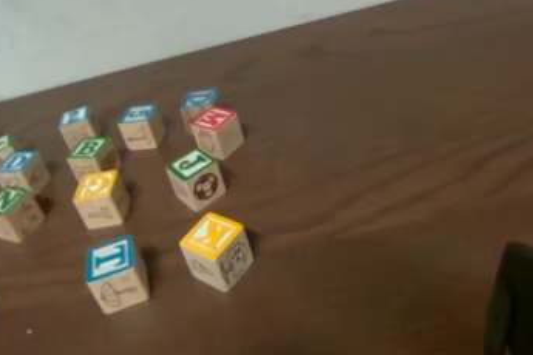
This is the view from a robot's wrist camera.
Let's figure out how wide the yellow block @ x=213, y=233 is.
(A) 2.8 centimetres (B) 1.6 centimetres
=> A
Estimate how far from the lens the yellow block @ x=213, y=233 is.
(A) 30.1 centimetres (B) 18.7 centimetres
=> A
